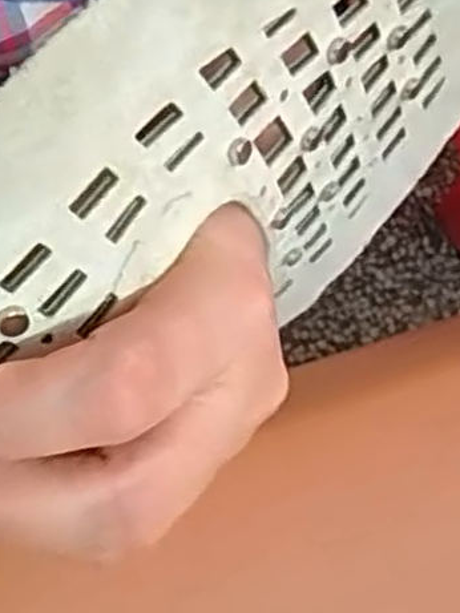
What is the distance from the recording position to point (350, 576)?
0.27 metres

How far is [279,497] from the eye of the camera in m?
0.27

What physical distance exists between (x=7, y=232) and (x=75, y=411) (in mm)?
34

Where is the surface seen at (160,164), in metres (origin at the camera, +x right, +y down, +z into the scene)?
(-0.014, -0.028, 0.179)

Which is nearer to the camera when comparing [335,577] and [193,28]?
[193,28]

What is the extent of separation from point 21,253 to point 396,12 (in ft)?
0.37

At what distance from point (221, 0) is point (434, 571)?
0.570ft

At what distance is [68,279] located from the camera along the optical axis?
172 mm

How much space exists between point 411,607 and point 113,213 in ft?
0.50

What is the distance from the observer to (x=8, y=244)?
160 millimetres

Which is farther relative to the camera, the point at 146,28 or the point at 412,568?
the point at 412,568

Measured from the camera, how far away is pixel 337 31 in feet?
0.66

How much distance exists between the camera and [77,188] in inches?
6.50

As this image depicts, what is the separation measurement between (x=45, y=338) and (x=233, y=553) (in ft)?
0.39

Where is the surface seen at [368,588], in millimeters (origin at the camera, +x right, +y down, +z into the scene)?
(37, 77, 268)

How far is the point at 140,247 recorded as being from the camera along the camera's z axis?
18.0 cm

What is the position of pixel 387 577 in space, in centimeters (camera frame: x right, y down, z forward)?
(4.3, 7.5, 27.0)

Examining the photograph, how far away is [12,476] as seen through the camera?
165 millimetres

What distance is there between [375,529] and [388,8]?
0.15 m

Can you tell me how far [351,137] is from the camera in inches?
9.41
